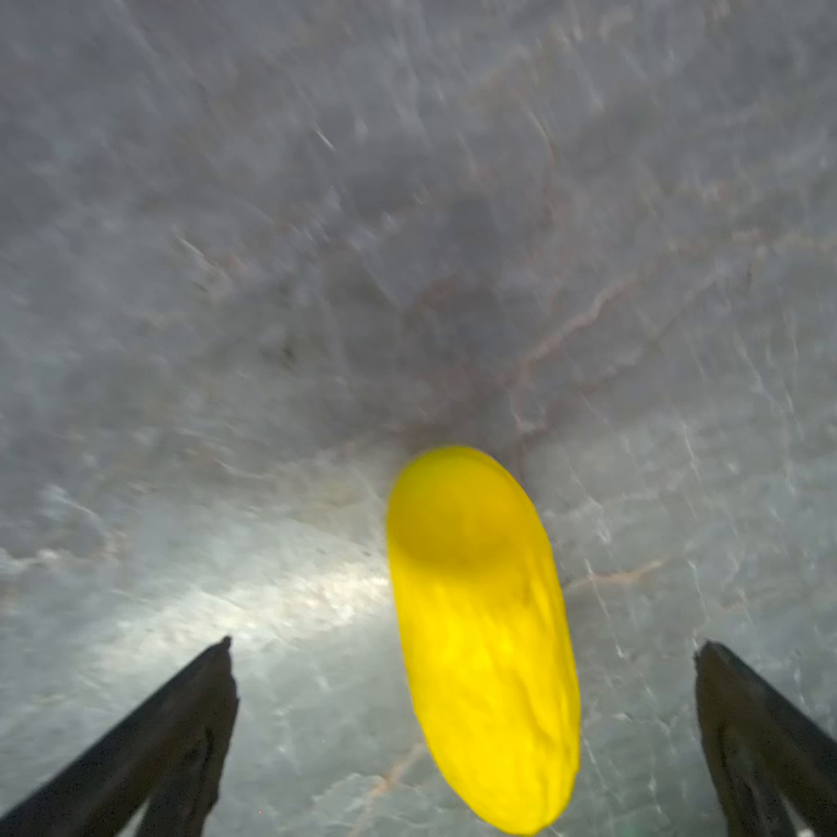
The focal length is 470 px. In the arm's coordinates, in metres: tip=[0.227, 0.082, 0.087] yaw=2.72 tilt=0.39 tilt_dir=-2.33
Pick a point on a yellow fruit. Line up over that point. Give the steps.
Yellow fruit: at (487, 652)
Going straight down, the gripper lands at: (443, 593)
Gap right in the image ≈ 0.011 m
Gap up in the image ≈ -0.016 m
Image right, in the arm's axes = (cos(yaw), sin(yaw)) = (cos(2.72), sin(2.72)) = (-0.912, 0.409)
Image up, in the arm's axes = (-sin(yaw), cos(yaw)) = (-0.409, -0.912)
Move = gap right · image right + gap up · image up = 0.011 · (-0.912, 0.409) + (-0.016) · (-0.409, -0.912) = (-0.003, 0.019) m
Target = tip + move = (0.227, 0.082) + (-0.003, 0.019) = (0.224, 0.101) m
Distance to move = √((-0.003)² + 0.019²) = 0.019 m
Lined up before the move (within 0.02 m)? 0.019 < 0.02, so yes
